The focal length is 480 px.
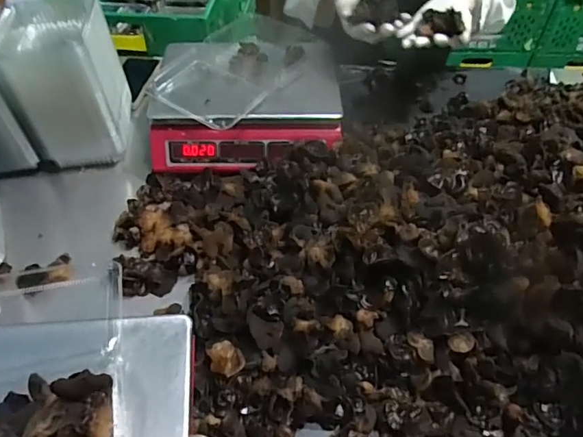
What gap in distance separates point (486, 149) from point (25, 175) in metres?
0.697

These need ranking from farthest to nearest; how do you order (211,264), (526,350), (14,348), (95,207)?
1. (95,207)
2. (211,264)
3. (526,350)
4. (14,348)

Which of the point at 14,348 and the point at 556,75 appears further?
the point at 556,75

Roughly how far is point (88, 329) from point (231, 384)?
0.160m

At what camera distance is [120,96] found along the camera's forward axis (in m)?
0.783

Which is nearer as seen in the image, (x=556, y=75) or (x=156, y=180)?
(x=156, y=180)

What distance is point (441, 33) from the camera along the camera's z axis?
2.484 ft

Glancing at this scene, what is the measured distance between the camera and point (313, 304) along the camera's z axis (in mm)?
562

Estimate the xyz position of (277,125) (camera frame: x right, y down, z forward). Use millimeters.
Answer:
(-21, -140, 731)

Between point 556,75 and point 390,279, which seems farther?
point 556,75

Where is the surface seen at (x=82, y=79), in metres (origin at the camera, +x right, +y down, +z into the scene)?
(-0.297, -0.197, 0.676)

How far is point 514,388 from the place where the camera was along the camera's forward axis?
53.3cm

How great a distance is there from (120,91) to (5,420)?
56.8 centimetres

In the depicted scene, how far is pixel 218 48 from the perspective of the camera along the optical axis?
81.2 cm

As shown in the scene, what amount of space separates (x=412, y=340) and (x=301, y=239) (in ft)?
0.569

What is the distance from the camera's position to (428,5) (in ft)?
2.651

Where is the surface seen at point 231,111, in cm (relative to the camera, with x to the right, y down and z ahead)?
(-9.3, -16.5, 74.4)

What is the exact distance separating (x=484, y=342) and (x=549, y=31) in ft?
5.084

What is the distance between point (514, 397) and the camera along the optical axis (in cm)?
54.4

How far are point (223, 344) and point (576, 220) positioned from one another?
0.402 metres

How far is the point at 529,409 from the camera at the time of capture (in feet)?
1.723

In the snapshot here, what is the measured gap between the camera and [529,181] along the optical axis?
0.568 metres

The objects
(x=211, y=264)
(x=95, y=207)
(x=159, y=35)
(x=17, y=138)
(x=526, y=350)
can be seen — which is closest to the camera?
(x=526, y=350)
